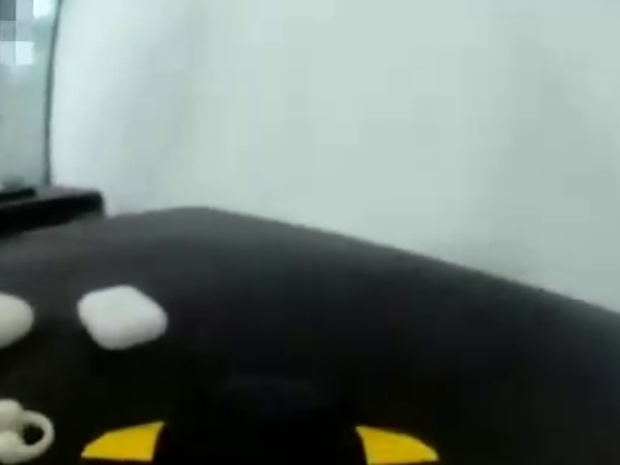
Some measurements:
* **camera-nearest of the surface at (279, 225) and the surface at (412, 121):** surface at (412, 121)
* **the surface at (11, 171) camera depth (cm):** 153.5
* **depth of the surface at (456, 66) (cm):** 35.9
